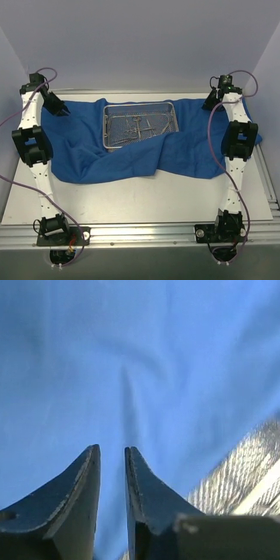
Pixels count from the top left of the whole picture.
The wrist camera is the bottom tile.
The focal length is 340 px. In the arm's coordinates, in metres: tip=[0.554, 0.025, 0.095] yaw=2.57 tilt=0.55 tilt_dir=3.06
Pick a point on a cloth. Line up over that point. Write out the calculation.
Cloth: pixel (24, 332)
Where the gripper would land: (61, 380)
Error right in the picture ≈ -0.017 m
Error up in the picture ≈ 0.033 m
Picture right, in the arm's axes = (cos(yaw), sin(yaw)) = (cos(2.57), sin(2.57)) = (-0.841, 0.541)
Picture up, in the arm's axes = (-sin(yaw), cos(yaw)) = (-0.541, -0.841)
Move = error right * picture right + error up * picture up = -0.017 * (-0.841, 0.541) + 0.033 * (-0.541, -0.841) = (-0.004, -0.037) m
New position = tip + move = (0.554, 0.025) + (-0.004, -0.037) = (0.550, -0.012) m
Length of the move = sqrt((-0.004)^2 + (-0.037)^2) = 0.037 m
Lined up already (within 0.02 m)? 0.037 >= 0.02, so no
